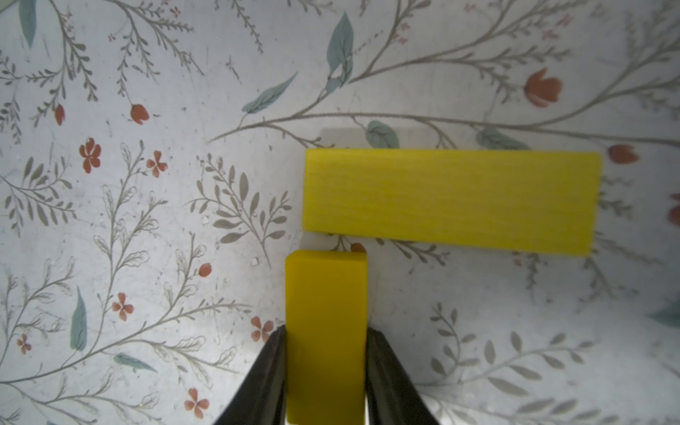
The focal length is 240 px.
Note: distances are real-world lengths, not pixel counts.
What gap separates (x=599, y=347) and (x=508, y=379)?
0.099ft

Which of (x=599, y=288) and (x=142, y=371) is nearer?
(x=599, y=288)

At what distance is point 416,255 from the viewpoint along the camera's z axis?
0.09m

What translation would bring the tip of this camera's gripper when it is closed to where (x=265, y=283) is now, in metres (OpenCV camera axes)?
(-0.030, -0.019, 0.014)

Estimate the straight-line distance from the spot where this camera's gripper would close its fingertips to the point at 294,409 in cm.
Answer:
2.5

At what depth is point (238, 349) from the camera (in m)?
0.11

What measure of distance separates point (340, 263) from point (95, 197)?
5.63 inches

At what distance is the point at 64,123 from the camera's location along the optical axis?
13.4 cm

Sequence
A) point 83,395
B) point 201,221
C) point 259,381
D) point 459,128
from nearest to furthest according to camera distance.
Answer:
1. point 259,381
2. point 459,128
3. point 201,221
4. point 83,395

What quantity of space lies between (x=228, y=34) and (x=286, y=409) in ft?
0.49

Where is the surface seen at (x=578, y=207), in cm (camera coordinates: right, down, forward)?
(7.2, 0.0, 6.9)

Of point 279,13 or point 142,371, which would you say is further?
point 142,371

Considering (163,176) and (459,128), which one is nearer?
(459,128)

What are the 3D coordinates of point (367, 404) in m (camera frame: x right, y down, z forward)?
(0.014, 0.069, 0.090)

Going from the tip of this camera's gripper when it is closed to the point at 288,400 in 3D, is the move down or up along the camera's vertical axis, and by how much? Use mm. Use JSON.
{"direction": "down", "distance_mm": 17}

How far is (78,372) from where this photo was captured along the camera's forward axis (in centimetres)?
13.9

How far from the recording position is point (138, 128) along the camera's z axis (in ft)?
0.40

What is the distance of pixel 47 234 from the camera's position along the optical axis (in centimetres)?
14.1

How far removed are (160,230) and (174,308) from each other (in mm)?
38

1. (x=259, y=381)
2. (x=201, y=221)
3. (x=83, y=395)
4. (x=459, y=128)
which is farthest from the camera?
(x=83, y=395)

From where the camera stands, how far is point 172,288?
0.12m

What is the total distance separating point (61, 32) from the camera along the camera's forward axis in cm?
13.2

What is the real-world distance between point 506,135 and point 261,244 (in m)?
0.10

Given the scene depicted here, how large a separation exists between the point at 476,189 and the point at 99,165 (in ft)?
0.59

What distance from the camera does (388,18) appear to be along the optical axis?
92 mm

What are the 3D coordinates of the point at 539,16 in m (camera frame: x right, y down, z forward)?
(0.071, -0.061, 0.081)

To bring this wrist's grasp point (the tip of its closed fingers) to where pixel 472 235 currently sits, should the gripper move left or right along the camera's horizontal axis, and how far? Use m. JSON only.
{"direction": "right", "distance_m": 0.045}
